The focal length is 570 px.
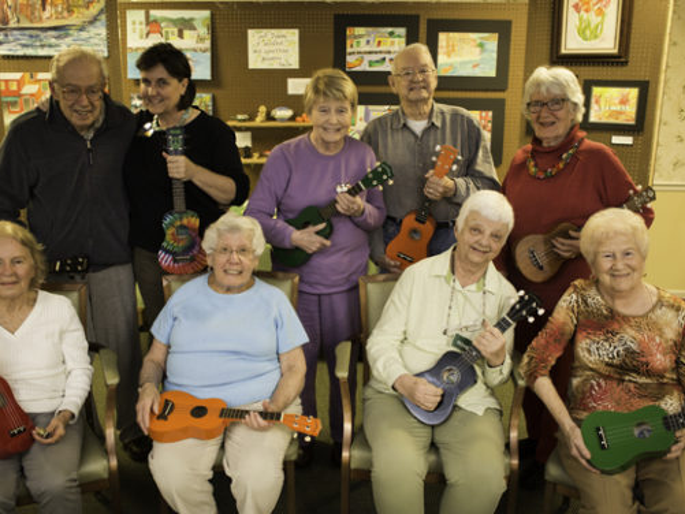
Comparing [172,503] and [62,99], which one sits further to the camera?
[62,99]

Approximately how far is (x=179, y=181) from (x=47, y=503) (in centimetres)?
121

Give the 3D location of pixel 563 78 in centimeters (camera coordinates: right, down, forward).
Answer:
(86, -69, 224)

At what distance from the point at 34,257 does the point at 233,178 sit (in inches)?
32.0

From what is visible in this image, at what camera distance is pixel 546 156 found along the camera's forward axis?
233 cm

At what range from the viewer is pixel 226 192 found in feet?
7.66

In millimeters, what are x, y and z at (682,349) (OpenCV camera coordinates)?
(1073, 291, 1827)

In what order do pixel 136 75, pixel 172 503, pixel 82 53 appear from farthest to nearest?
pixel 136 75, pixel 82 53, pixel 172 503

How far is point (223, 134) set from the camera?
237 centimetres

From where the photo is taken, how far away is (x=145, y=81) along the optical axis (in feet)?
7.28

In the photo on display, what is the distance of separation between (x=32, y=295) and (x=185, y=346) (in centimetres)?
56

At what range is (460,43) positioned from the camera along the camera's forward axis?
4.38 metres

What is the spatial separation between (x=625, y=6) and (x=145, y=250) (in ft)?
12.9

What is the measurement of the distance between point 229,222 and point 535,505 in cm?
168

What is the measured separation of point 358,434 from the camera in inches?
79.1

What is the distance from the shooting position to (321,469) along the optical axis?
257cm

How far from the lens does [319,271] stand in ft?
7.86

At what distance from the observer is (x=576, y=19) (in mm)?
4368

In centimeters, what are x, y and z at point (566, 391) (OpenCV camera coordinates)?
(84, 51, 216)

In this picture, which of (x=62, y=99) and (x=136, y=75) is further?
(x=136, y=75)

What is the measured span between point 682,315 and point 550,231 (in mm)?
600

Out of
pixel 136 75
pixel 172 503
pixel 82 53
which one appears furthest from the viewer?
pixel 136 75

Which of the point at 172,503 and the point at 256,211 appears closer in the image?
the point at 172,503
